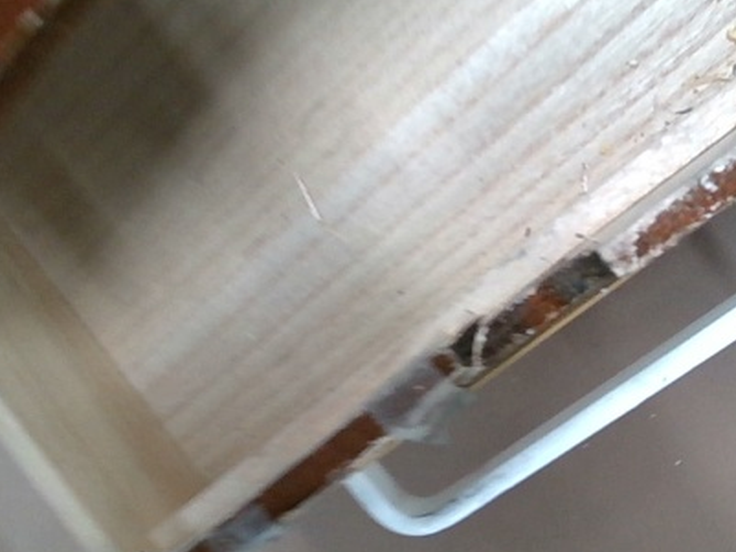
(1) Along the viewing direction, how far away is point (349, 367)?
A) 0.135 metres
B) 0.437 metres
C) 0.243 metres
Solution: C)
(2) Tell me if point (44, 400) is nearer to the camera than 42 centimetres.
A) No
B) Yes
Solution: B)
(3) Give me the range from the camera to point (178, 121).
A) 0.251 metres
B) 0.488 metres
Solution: A)
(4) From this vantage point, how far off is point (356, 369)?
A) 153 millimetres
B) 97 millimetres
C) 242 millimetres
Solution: C)
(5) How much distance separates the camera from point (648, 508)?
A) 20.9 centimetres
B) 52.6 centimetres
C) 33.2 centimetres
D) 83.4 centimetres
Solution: C)
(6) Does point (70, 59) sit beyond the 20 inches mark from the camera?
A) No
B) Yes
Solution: A)
